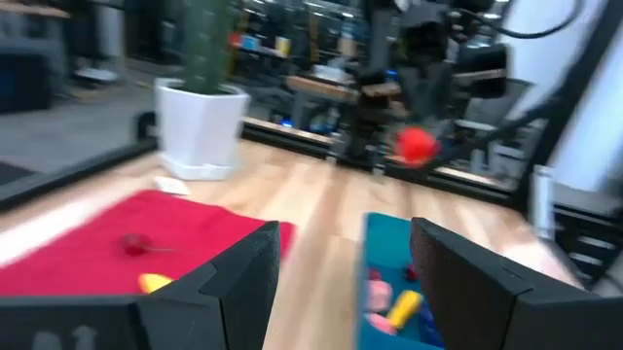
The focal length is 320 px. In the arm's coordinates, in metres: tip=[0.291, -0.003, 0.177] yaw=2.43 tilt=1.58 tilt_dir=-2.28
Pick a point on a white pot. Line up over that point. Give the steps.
White pot: at (200, 118)
Going straight down, the gripper lands: below the picture
Gap right in the picture ≈ -0.174 m
Gap up in the picture ≈ 0.377 m
Picture right, in the arm's axes = (cos(yaw), sin(yaw)) = (cos(2.43), sin(2.43)) = (-0.757, 0.653)
Picture up, in the arm's axes = (-sin(yaw), cos(yaw)) = (-0.653, -0.757)
Move = gap right * picture right + gap up * picture up = -0.174 * (-0.757, 0.653) + 0.377 * (-0.653, -0.757) = (-0.114, -0.399) m
New position = tip + move = (0.291, -0.003) + (-0.114, -0.399) = (0.177, -0.402) m
Length of the move = sqrt((-0.114)^2 + (-0.399)^2) = 0.415 m
Already lined up (within 0.02 m)? 0.415 >= 0.02, so no
